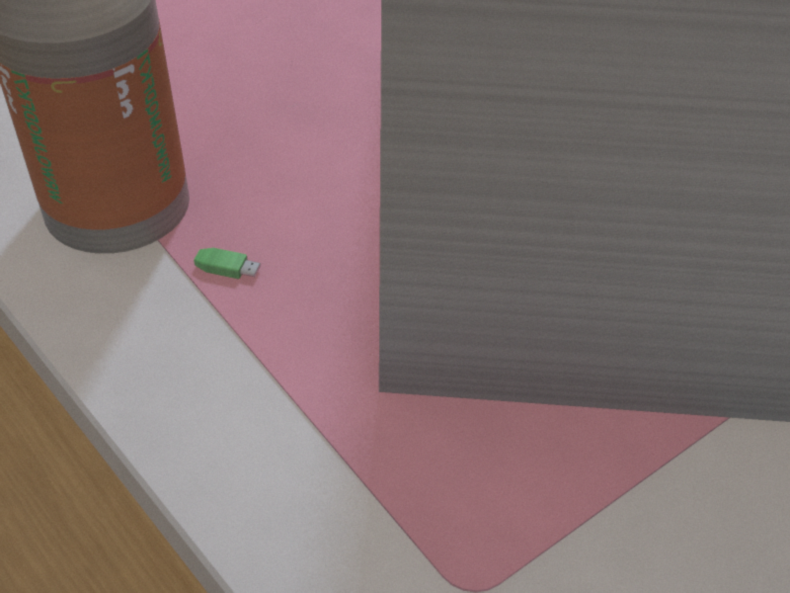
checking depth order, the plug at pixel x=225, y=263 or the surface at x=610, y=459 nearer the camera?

surface at x=610, y=459

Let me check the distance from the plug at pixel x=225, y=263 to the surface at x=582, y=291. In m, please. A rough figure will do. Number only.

0.17

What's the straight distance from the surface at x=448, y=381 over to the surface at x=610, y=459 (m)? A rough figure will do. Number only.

0.07

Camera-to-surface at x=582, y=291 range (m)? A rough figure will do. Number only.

0.36

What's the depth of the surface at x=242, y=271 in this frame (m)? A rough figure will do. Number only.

0.45

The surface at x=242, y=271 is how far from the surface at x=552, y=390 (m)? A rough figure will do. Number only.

0.15

